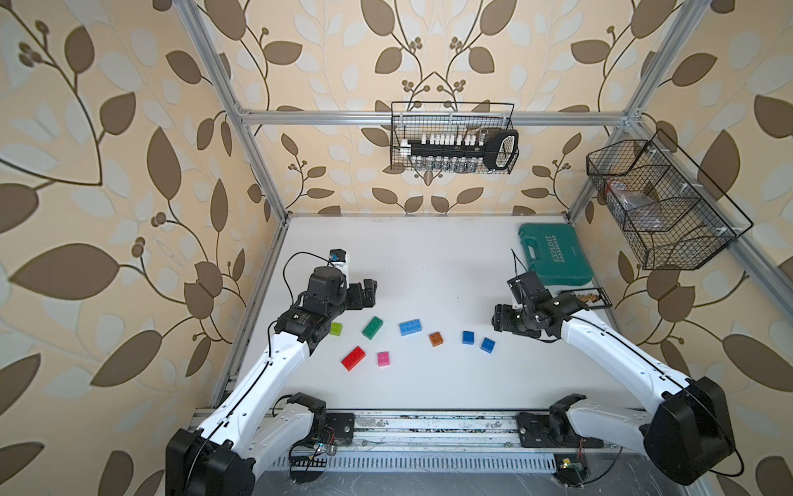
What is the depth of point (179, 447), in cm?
38.9
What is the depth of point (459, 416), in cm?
78.3
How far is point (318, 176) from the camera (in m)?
1.128
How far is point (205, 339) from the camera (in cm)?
82.3
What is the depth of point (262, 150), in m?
1.043
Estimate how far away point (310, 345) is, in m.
0.545
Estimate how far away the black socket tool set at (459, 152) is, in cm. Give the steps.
Endpoints: (459, 134), (459, 171)
True size ≈ 10.7 cm
Apparent size = 171 - 134 = 37 px
Focal length ≈ 300 px
Depth = focal length · true size / apparent size = 300 · 10.7 / 37 = 86.8 cm
